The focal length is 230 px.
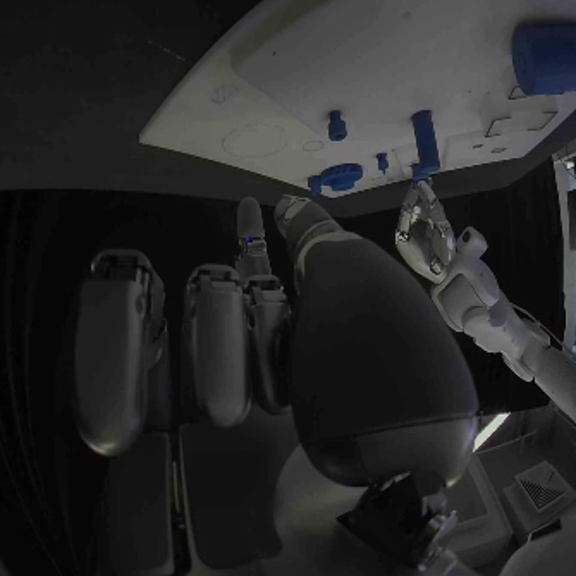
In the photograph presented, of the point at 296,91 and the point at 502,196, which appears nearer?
the point at 296,91

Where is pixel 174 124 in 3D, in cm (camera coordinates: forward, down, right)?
(14.3, -9.6, -8.6)

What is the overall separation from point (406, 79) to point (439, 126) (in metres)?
0.117

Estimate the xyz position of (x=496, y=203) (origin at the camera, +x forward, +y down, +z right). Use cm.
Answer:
(87.6, -32.9, 109.2)

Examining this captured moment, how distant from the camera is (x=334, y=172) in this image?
0.284 m

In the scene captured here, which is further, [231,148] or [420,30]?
[231,148]

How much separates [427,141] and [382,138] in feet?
0.217

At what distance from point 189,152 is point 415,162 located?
0.913 feet

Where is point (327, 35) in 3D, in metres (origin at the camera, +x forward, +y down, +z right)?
(0.076, -0.088, 0.017)

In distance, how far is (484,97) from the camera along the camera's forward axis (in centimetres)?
12.4

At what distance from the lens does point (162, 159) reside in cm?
19.9

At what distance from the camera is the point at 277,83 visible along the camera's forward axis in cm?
10.4

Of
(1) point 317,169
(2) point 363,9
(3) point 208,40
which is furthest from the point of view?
(1) point 317,169

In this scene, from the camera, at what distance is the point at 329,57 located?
0.089 m

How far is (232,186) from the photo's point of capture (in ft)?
1.046

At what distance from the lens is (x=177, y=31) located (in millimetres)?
79

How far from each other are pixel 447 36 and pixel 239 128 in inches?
6.09

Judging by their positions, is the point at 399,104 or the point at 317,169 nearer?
the point at 399,104

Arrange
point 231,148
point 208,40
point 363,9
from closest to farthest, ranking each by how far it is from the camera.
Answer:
point 363,9
point 208,40
point 231,148

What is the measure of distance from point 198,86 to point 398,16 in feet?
0.372

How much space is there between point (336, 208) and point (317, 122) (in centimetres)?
48.2

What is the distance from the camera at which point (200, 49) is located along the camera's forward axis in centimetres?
9.3

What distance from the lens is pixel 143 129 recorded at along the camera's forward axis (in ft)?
0.477
